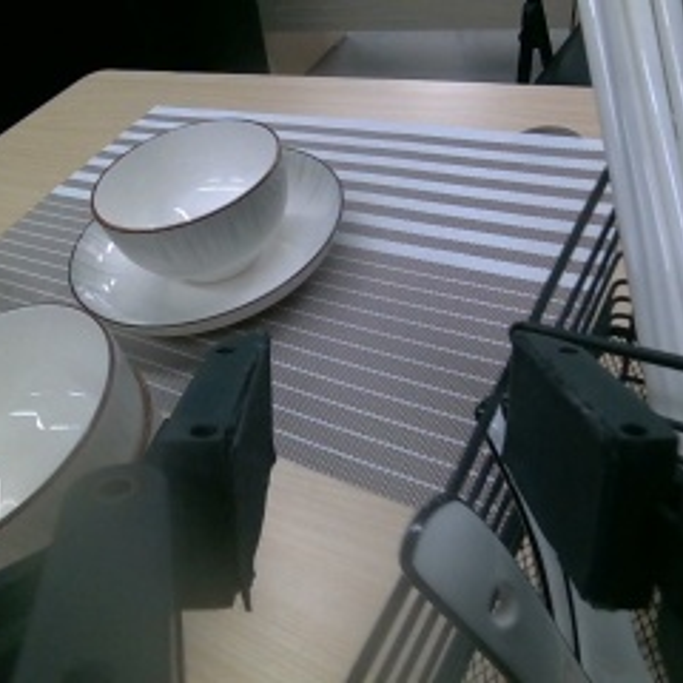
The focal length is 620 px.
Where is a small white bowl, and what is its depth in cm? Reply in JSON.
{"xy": [189, 194], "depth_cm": 39.7}
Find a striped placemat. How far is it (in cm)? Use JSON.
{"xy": [462, 197], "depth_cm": 41.2}
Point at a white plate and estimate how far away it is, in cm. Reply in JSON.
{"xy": [163, 305], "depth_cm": 38.8}
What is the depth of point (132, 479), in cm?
6.9
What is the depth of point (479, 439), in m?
0.131
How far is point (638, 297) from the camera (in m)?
0.187
